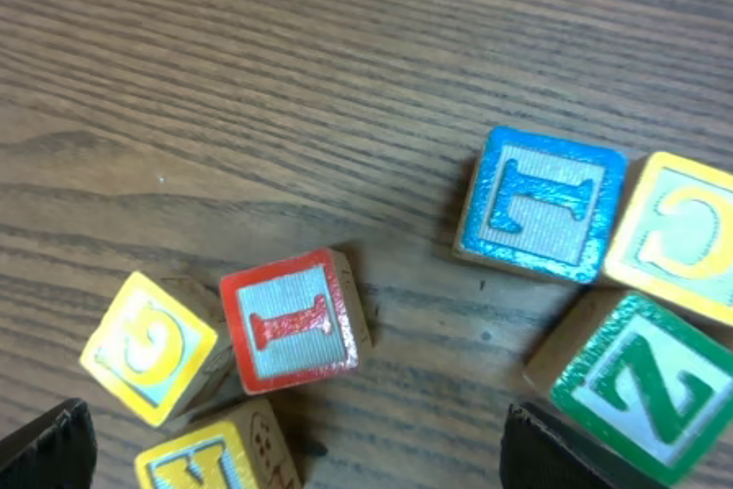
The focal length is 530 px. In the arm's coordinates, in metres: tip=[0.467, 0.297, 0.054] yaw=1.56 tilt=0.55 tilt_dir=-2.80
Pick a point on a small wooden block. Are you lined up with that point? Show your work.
Small wooden block: at (296, 326)
Where the gripper would land: (322, 393)
Gap right in the image ~ -0.006 m
Gap up in the image ~ 0.015 m
Image right, in the arm's axes = (cos(yaw), sin(yaw)) = (cos(1.56), sin(1.56)) = (0.011, 1.000)
Image up, in the arm's axes = (-sin(yaw), cos(yaw)) = (-1.000, 0.011)
Move = gap right * image right + gap up * image up = -0.006 * (0.011, 1.000) + 0.015 * (-1.000, 0.011) = (-0.015, -0.006) m
Goal = tip + move = (0.467, 0.297) + (-0.015, -0.006) = (0.452, 0.291) m
Distance to move = sqrt((-0.015)**2 + (-0.006)**2) = 0.016 m
Lined up (within 0.02 m)? 0.016 < 0.02, so yes
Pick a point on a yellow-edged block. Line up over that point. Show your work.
Yellow-edged block: at (709, 221)
Where the gripper would land: (322, 393)
Gap right in the image ~ 0.082 m
Gap up in the image ~ 0.039 m
Image right, in the arm's axes = (cos(yaw), sin(yaw)) = (cos(1.56), sin(1.56)) = (0.011, 1.000)
Image up, in the arm's axes = (-sin(yaw), cos(yaw)) = (-1.000, 0.011)
Move = gap right * image right + gap up * image up = 0.082 * (0.011, 1.000) + 0.039 * (-1.000, 0.011) = (-0.038, 0.082) m
Goal = tip + move = (0.467, 0.297) + (-0.038, 0.082) = (0.429, 0.379) m
Distance to move = sqrt((-0.038)**2 + 0.082**2) = 0.090 m
Already lined up (within 0.02 m)? 0.090 >= 0.02, so no
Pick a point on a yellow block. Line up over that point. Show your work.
Yellow block: at (152, 342)
Where the gripper would land: (322, 393)
Gap right in the image ~ -0.044 m
Gap up in the image ~ 0.011 m
Image right, in the arm's axes = (cos(yaw), sin(yaw)) = (cos(1.56), sin(1.56)) = (0.011, 1.000)
Image up, in the arm's axes = (-sin(yaw), cos(yaw)) = (-1.000, 0.011)
Move = gap right * image right + gap up * image up = -0.044 * (0.011, 1.000) + 0.011 * (-1.000, 0.011) = (-0.011, -0.044) m
Goal = tip + move = (0.467, 0.297) + (-0.011, -0.044) = (0.456, 0.253) m
Distance to move = sqrt((-0.011)**2 + (-0.044)**2) = 0.045 m
Already lined up (within 0.02 m)? 0.045 >= 0.02, so no
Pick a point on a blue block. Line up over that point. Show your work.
Blue block: at (548, 180)
Where the gripper would land: (322, 393)
Gap right in the image ~ 0.051 m
Gap up in the image ~ 0.049 m
Image right, in the arm's axes = (cos(yaw), sin(yaw)) = (cos(1.56), sin(1.56)) = (0.011, 1.000)
Image up, in the arm's axes = (-sin(yaw), cos(yaw)) = (-1.000, 0.011)
Move = gap right * image right + gap up * image up = 0.051 * (0.011, 1.000) + 0.049 * (-1.000, 0.011) = (-0.048, 0.052) m
Goal = tip + move = (0.467, 0.297) + (-0.048, 0.052) = (0.419, 0.349) m
Distance to move = sqrt((-0.048)**2 + 0.052**2) = 0.071 m
Already lined up (within 0.02 m)? 0.071 >= 0.02, so no
